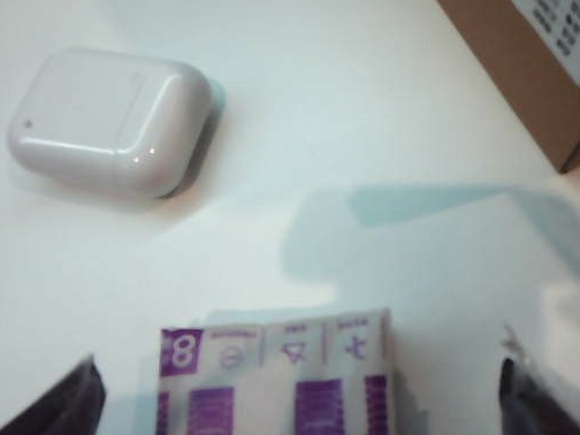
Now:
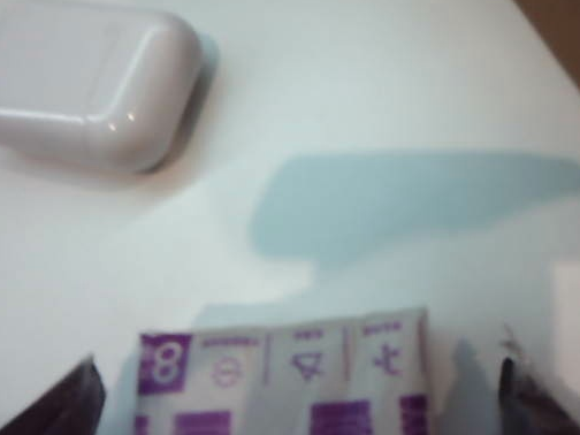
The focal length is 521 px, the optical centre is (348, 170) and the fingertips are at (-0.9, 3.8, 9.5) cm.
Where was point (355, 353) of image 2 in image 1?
[331, 343]
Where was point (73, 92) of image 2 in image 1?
[104, 130]
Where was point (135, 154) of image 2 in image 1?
[155, 182]
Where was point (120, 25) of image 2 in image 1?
[144, 73]
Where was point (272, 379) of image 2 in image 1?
[266, 362]
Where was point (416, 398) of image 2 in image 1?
[377, 377]
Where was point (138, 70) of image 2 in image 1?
[159, 112]
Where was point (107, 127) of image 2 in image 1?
[132, 159]
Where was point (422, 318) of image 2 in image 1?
[385, 315]
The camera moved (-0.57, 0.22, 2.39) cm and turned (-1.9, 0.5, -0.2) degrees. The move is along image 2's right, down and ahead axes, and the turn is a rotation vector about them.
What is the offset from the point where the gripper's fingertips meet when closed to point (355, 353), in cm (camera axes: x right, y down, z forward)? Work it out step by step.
Match in image 1: (331, 343)
Lens distortion: small
Without the rotation = (331, 343) rotated by (1.9, -0.5, 0.2) degrees = (326, 324)
Shift in x = 326 − 355 = -29 px
Pixels from centre = 326 − 348 = -22 px
Depth = (focal length × move right − pixels from centre × move ahead) ÷ shift = (521 × (-0.57) − (-22) × 2.39) ÷ (-29) = (-296.97 − (-52.58)) ÷ (-29) = -244.39 ÷ (-29) = 8.4 cm
Right of the camera = (x − centre x) × depth ÷ focal length = (355 − 348) × 8.4 ÷ 521 = 0.1 cm
Down from the camera = (y − centre y) × depth ÷ focal length = (353 − 170) × 8.4 ÷ 521 = 3.0 cm
From the fingertips = (right, down, depth) − fingertips = (0.1, 3.0, 8.4) − (-0.9, 3.8, 9.5) = (1.0, -0.8, -1.1) cm
If I closed now, would that point be between the fingertips? maybe
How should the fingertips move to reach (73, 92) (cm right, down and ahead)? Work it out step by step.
Match in image 1: (104, 130)
Lens distortion: small
Without the rotation = (104, 130) rotated by (1.9, -0.5, 0.2) degrees = (98, 112)
Shift in x = 98 − 73 = 25 px
Pixels from centre = 98 − 348 = -250 px
Depth = (focal length × move right − pixels from centre × move ahead) ÷ shift = (521 × (-0.57) − (-250) × 2.39) ÷ 25 = (-296.97 − (-597.5)) ÷ 25 = 300.53 ÷ 25 = 12.0 cm
Right of the camera = (x − centre x) × depth ÷ focal length = (73 − 348) × 12.0 ÷ 521 = -6.3 cm
Down from the camera = (y − centre y) × depth ÷ focal length = (92 − 170) × 12.0 ÷ 521 = -1.8 cm
From the fingertips = (right, down, depth) − fingertips = (-6.3, -1.8, 12.0) − (-0.9, 3.8, 9.5) = (-5.4, -5.6, 2.5) cm
If I closed now, would that point be between the fingertips? no
